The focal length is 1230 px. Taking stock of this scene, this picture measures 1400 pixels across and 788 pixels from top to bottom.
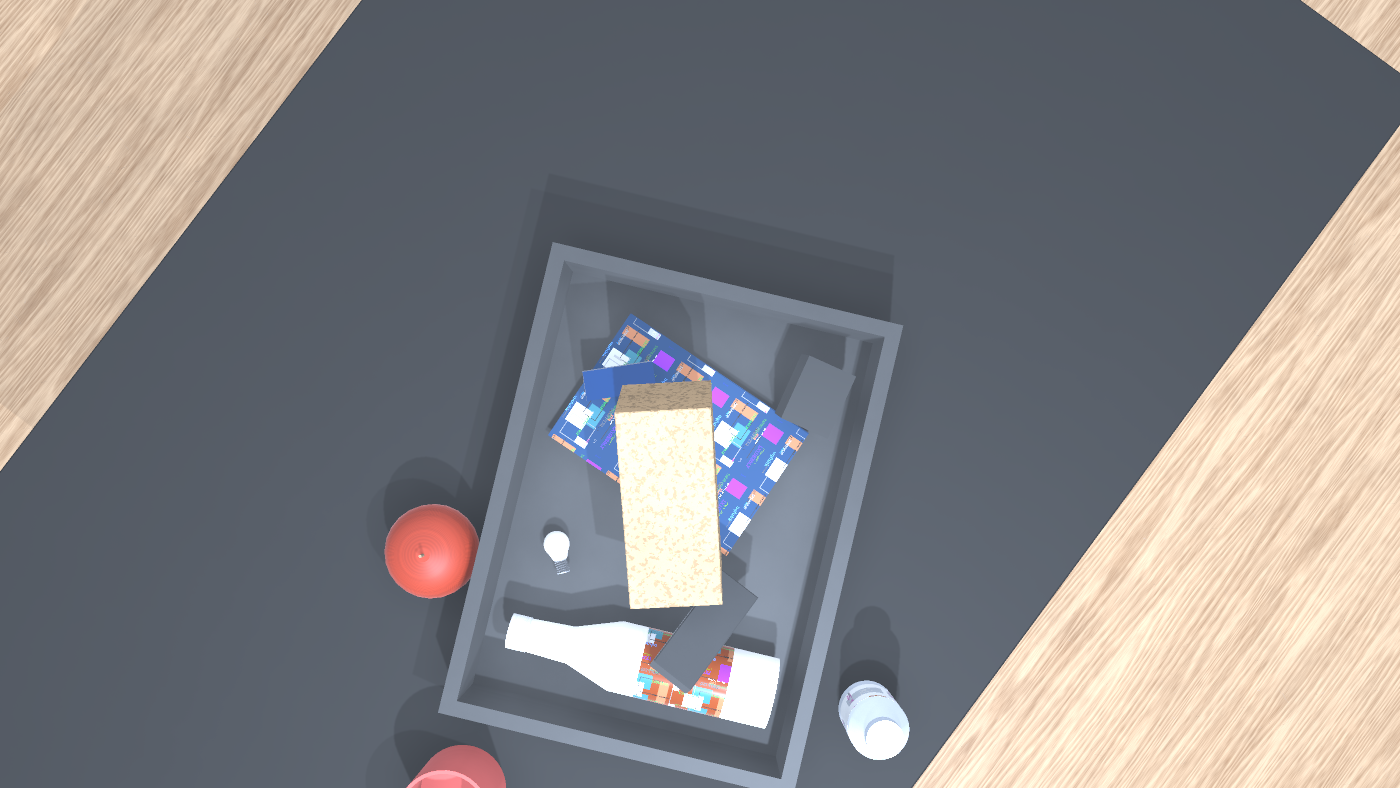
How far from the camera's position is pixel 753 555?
3.568 ft

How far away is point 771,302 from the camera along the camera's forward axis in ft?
3.356

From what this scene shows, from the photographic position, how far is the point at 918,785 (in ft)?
5.844

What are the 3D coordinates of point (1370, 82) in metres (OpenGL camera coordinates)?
(0.603, 0.280, -1.105)

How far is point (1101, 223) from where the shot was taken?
1.100 meters

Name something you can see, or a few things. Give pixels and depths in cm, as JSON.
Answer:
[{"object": "bottle", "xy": [873, 720], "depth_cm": 98.7}, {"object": "box", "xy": [669, 494], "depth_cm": 93.7}]

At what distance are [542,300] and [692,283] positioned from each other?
0.126 m

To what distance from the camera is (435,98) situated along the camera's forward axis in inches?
43.47

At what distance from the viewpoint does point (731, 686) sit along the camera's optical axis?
1.024m

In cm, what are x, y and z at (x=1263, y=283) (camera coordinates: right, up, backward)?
(50.4, 9.9, -109.9)

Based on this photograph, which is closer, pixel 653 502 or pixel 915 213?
pixel 653 502

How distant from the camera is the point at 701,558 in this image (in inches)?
37.40

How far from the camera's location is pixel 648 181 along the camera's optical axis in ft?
3.614

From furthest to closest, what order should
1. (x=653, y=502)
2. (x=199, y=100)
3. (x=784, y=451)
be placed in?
(x=199, y=100) → (x=784, y=451) → (x=653, y=502)

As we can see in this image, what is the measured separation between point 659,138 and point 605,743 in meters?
0.526

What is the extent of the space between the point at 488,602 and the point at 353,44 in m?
0.513

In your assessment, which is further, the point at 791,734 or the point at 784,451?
the point at 784,451

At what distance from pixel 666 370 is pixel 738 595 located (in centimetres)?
20.7
